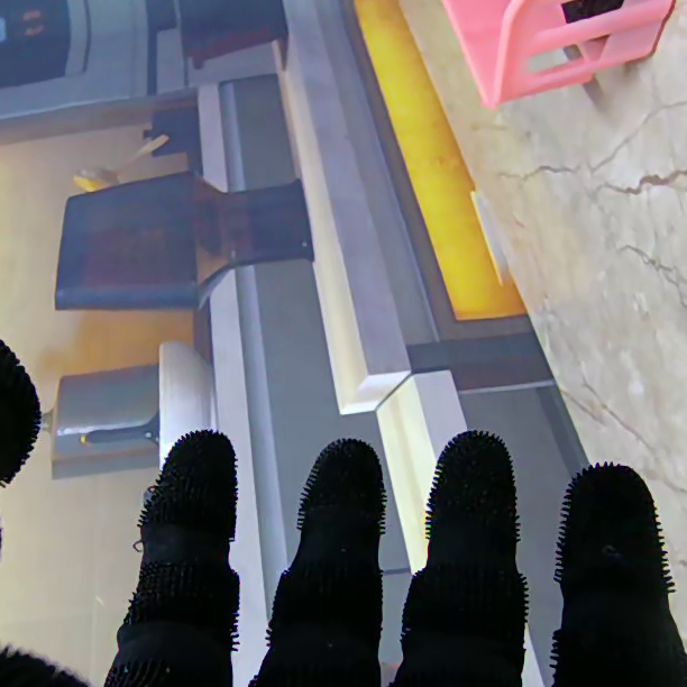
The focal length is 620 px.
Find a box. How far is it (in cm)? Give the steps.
Location: (556, 31)
Edge pixels: (461, 48), (656, 48)
Apparent span = 656 − 461 = 195 px
True span ≈ 8.8 cm
Depth = focal length × true span ÷ apparent span = 620 × 8.8 ÷ 195 = 28.0 cm
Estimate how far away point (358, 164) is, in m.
0.657
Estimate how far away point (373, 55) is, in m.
0.751
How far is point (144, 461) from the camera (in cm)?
48.8
